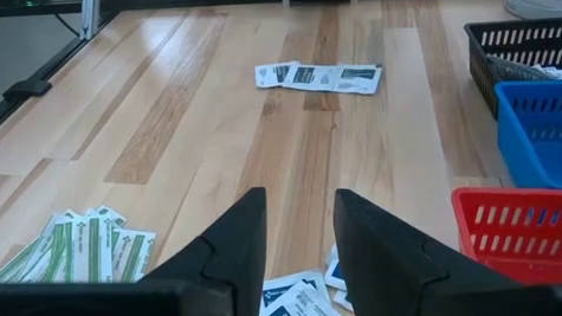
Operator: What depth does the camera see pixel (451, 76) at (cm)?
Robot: I'd say 42.1 centimetres.
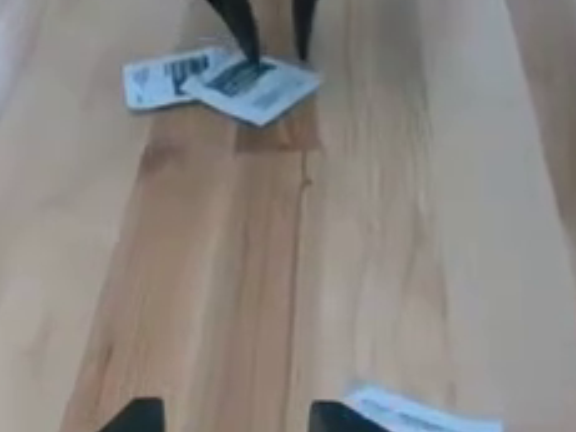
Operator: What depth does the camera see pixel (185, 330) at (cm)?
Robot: I'd say 29.5 centimetres.
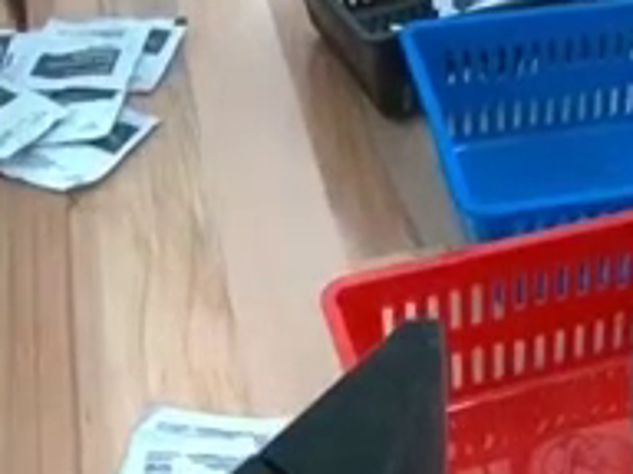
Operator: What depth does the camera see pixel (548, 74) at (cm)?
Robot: I'd say 42.3 centimetres.
